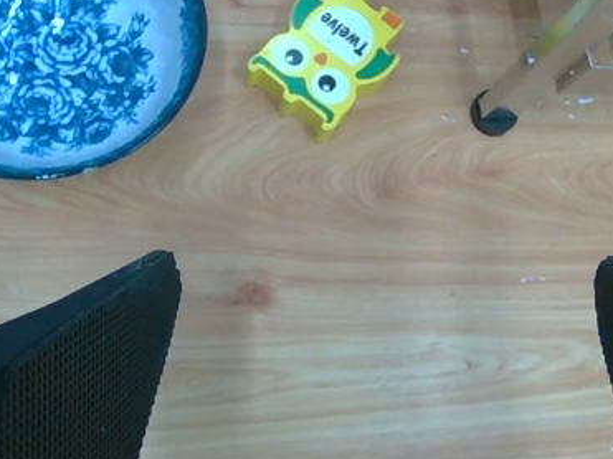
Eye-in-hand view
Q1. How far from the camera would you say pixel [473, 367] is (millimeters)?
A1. 319 mm.

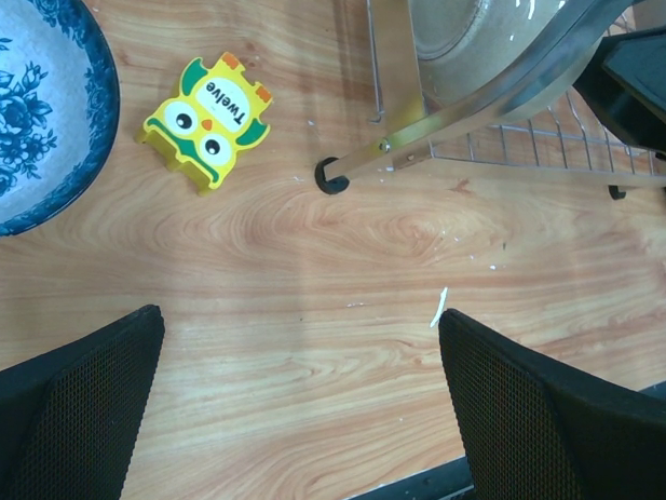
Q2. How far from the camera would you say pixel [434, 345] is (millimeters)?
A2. 339 mm.

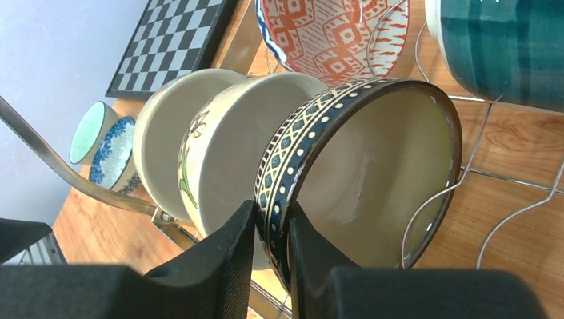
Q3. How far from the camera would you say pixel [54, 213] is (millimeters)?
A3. 734 mm.

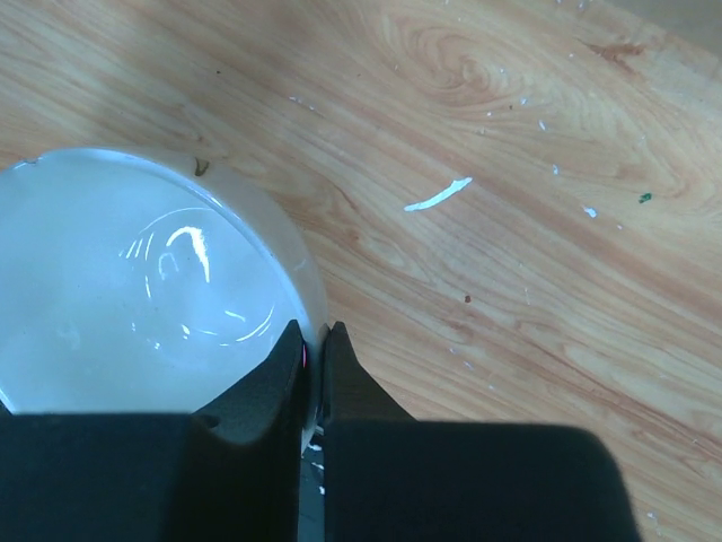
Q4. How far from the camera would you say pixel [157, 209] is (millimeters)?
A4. 164 mm.

